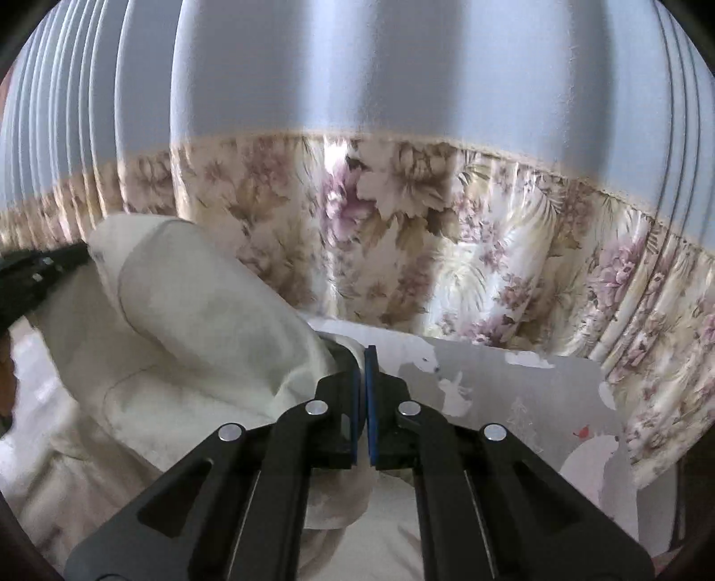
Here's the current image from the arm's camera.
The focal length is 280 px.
Which is further off, the spot at pixel (x=389, y=80) or the spot at pixel (x=485, y=325)? Answer in a sentence.
The spot at pixel (x=485, y=325) is farther.
Okay, the spot at pixel (x=298, y=233) versus the spot at pixel (x=547, y=94): which one's closer to the camera? Answer in a sentence.
The spot at pixel (x=547, y=94) is nearer.
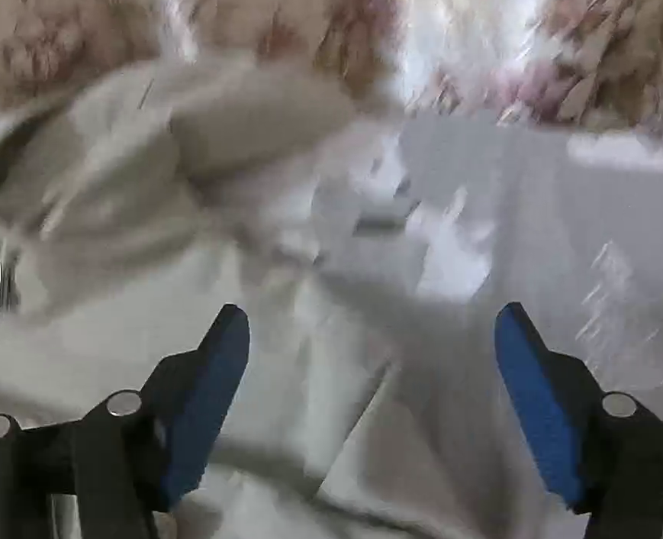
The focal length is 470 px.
Which is further off, the spot at pixel (x=562, y=88) or the spot at pixel (x=553, y=257)? Answer in a sentence.
The spot at pixel (x=562, y=88) is farther.
Okay, the spot at pixel (x=628, y=407) versus the spot at pixel (x=297, y=447): which one's closer to the camera? Answer in a sentence.
The spot at pixel (x=628, y=407) is nearer.
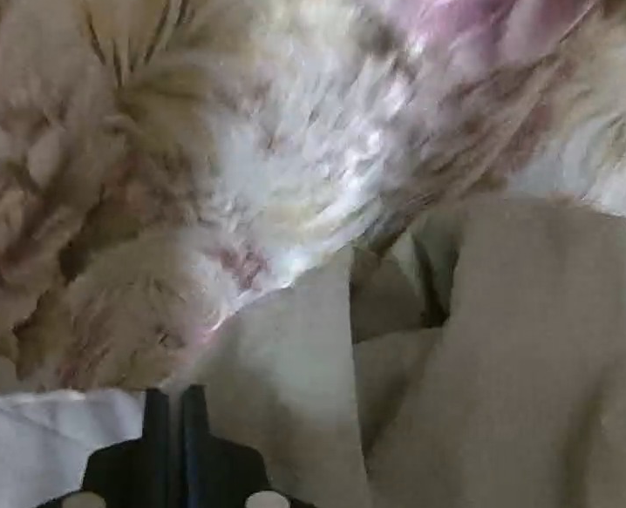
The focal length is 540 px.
Which is further off, the spot at pixel (x=246, y=57) or the spot at pixel (x=2, y=158)? Answer in a sentence.
The spot at pixel (x=246, y=57) is farther.
Okay, the spot at pixel (x=149, y=140) versus the spot at pixel (x=255, y=20): which one's closer to the camera? Answer in a sentence.
The spot at pixel (x=255, y=20) is nearer.
